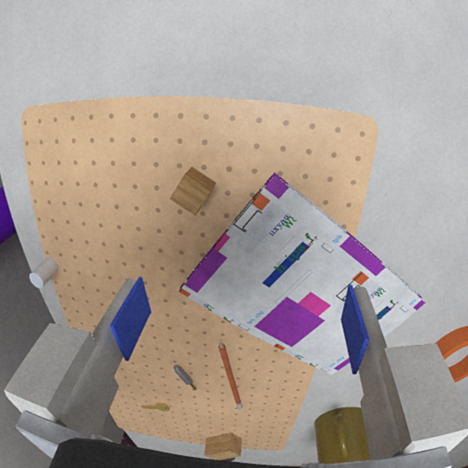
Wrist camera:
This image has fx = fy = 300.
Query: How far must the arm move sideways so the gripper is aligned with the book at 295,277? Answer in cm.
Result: 3.0 centimeters right
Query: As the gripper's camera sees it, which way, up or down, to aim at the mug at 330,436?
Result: down
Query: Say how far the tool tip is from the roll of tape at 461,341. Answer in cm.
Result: ~33.2 centimeters
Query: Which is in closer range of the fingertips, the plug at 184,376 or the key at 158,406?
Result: the plug
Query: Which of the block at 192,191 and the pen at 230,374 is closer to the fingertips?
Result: the block
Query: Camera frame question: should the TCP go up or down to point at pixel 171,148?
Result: up
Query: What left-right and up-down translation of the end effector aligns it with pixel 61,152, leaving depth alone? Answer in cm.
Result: 17.7 centimeters left; 3.2 centimeters up
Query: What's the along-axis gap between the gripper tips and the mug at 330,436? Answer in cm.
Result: ~9.7 centimeters
